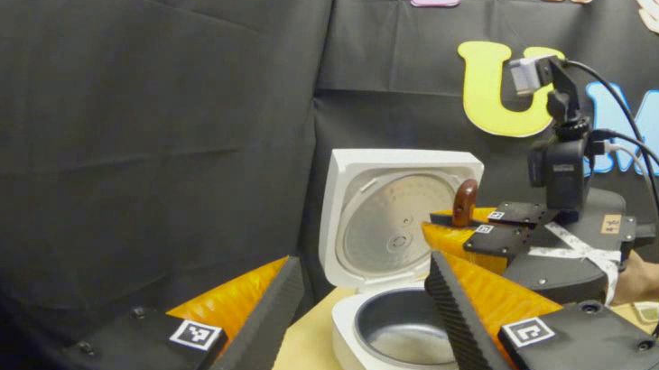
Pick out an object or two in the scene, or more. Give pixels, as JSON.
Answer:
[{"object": "white rice cooker", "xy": [405, 356]}]

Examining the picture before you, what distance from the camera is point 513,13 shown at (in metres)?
0.644

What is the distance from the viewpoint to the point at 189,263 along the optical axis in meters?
0.745

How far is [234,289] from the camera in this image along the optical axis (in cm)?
11.7

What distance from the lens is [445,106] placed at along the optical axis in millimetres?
809

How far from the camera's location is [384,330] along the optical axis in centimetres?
49.4

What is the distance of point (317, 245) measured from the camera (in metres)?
1.103

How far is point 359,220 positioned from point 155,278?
65.5 centimetres

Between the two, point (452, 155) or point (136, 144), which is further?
point (136, 144)

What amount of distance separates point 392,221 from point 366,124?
23.69 inches

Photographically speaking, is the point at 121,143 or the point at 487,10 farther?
the point at 487,10

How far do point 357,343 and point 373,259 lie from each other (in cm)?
15.6

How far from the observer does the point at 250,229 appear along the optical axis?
0.895 m

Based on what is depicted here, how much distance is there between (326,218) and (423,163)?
149mm

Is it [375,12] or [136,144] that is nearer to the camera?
[136,144]

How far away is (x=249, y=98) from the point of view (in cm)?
79.2

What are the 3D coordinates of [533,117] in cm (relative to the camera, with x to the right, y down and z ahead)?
(61.0, -20.4, 68.1)

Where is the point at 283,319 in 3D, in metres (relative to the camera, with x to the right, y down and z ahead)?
(-0.022, 0.072, 0.119)
